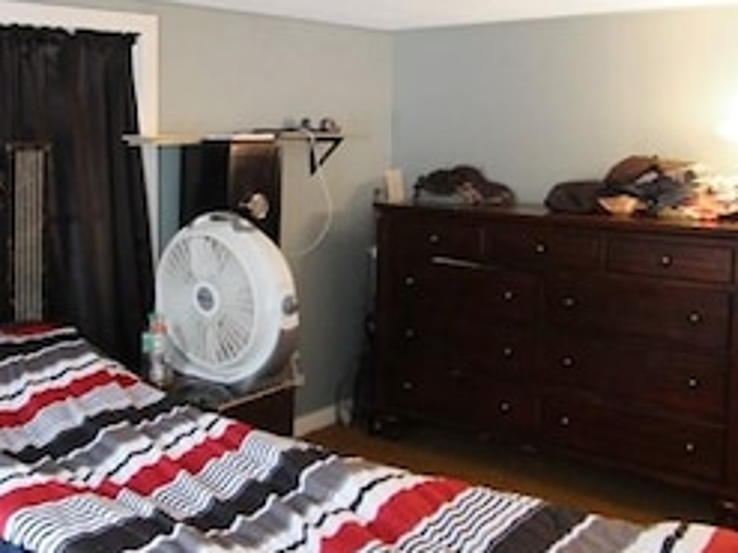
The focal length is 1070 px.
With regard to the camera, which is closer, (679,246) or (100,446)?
(100,446)

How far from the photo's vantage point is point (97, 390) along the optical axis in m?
2.96

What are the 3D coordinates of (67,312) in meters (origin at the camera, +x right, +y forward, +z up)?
(-1.08, 3.78, -0.13)

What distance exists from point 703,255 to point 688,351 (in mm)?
360

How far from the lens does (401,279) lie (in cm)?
473

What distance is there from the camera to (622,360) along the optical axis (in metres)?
4.13

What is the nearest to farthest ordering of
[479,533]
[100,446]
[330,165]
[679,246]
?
[479,533], [100,446], [679,246], [330,165]

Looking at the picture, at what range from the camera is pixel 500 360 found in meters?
4.46

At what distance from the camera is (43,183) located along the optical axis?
3.60 metres

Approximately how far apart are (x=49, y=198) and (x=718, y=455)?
2.57m

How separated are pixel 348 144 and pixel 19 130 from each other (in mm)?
1844

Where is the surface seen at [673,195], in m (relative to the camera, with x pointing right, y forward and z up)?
(1.18, 4.20, 0.31)

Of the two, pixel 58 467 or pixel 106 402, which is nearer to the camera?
pixel 58 467

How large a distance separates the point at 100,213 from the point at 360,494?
200 cm

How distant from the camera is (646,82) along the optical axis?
4.52 metres

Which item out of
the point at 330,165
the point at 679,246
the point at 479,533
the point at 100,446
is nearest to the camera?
the point at 479,533

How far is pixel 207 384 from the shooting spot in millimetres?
3568

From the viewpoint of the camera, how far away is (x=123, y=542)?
1.93m

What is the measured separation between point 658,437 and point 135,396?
2.08 metres

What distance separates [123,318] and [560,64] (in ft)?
7.28

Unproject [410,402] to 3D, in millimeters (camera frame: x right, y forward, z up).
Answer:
(182, 4732, -559)

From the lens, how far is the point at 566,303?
13.9 feet
